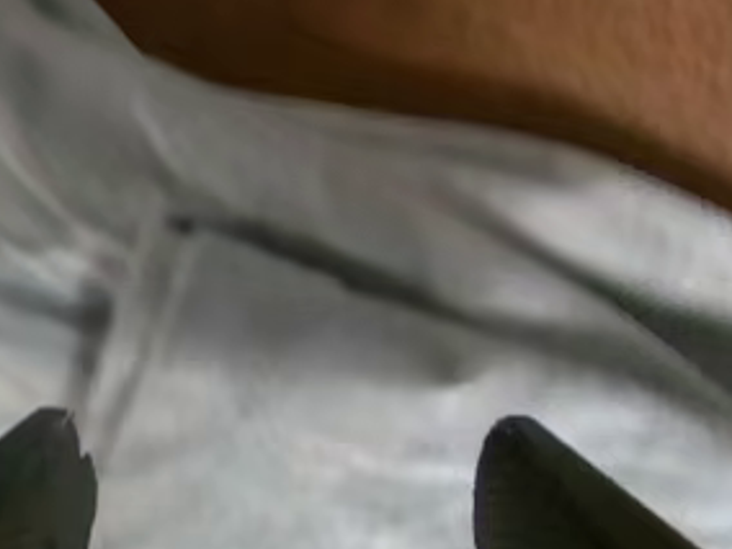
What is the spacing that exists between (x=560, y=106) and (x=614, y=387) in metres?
0.045

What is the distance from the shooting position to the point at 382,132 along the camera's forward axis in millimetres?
130

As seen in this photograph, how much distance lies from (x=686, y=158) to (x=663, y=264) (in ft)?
0.059

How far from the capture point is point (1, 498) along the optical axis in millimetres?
78

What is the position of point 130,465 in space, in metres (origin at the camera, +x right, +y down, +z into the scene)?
(-0.039, 0.032, 0.137)

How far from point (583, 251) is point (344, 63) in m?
0.048

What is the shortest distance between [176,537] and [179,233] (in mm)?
53

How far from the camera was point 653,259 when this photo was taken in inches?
5.28

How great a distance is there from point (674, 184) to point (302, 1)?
6.6cm

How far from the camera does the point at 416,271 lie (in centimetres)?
13.2

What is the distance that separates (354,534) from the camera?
141 millimetres

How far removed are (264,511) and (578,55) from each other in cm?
9.0

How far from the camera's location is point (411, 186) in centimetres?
13.0

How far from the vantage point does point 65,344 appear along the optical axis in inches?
5.24

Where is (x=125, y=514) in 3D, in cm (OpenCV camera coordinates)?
(-4.1, 4.1, 14.0)

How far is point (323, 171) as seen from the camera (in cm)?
12.8

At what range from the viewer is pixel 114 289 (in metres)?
0.131

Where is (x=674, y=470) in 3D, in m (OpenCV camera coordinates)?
(0.047, 0.030, 0.136)
